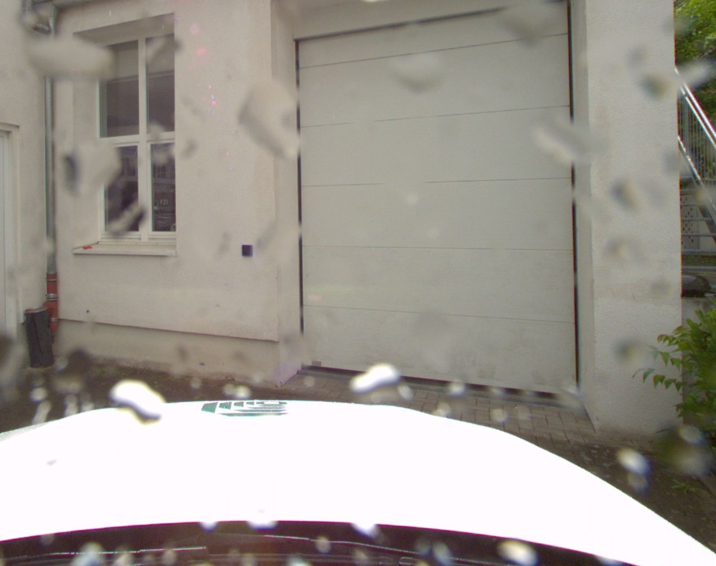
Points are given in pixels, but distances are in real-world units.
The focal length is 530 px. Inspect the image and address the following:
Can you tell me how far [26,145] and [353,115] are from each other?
360 cm

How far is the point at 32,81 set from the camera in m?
5.00

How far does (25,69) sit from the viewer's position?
4.90 meters

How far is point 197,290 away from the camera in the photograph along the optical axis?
509 centimetres

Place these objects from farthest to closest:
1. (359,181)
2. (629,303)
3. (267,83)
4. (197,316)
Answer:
1. (359,181)
2. (197,316)
3. (267,83)
4. (629,303)

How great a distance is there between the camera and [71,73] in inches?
201

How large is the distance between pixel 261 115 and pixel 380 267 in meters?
1.87

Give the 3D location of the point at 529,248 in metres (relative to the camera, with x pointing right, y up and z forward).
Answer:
(1.46, 0.33, 5.13)

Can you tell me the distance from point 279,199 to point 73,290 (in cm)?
258

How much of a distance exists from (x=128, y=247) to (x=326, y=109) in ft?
8.47

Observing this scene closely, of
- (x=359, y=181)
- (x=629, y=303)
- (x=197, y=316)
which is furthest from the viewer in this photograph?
(x=359, y=181)

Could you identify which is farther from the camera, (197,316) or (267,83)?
(197,316)

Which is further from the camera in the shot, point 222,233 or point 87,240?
point 87,240

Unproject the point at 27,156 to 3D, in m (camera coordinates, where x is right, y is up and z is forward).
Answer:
(-3.62, 1.33, 5.05)

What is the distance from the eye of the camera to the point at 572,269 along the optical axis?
4.92 meters

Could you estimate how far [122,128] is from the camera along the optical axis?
6596 millimetres

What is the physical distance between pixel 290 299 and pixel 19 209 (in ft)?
10.1

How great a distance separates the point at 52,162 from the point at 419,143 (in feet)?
13.0

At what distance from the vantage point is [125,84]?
628 centimetres

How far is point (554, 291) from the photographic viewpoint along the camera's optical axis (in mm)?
5131

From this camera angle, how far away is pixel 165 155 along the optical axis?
5811 mm

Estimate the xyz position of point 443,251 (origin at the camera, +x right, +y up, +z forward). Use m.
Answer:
(0.76, 0.31, 5.27)

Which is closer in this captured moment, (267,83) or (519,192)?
(267,83)
